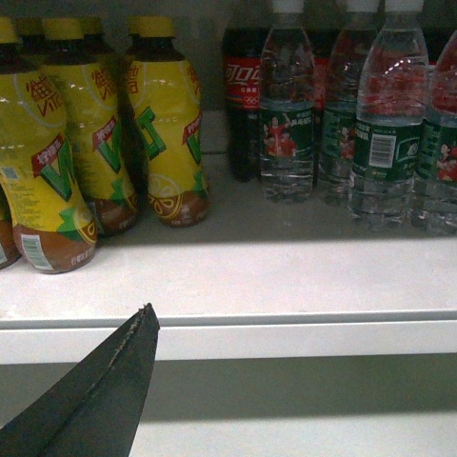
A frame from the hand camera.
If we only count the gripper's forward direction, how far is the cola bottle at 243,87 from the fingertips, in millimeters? Looks like 412 millimeters.
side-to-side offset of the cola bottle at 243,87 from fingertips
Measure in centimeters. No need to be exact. Around 5 centimeters left.
